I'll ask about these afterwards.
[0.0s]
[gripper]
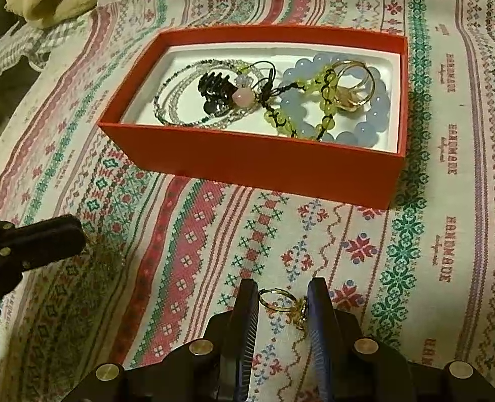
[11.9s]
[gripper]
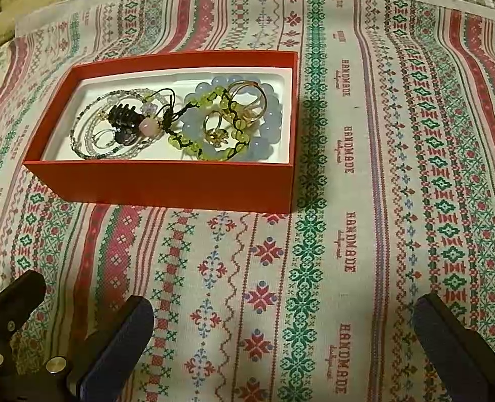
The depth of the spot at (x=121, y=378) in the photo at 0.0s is 67 millimetres.
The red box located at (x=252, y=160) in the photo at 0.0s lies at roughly 165 millimetres from the camera.
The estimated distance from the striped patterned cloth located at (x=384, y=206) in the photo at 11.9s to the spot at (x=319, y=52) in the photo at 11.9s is 154 millimetres.
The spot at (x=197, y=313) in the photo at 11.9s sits 175 millimetres from the camera.
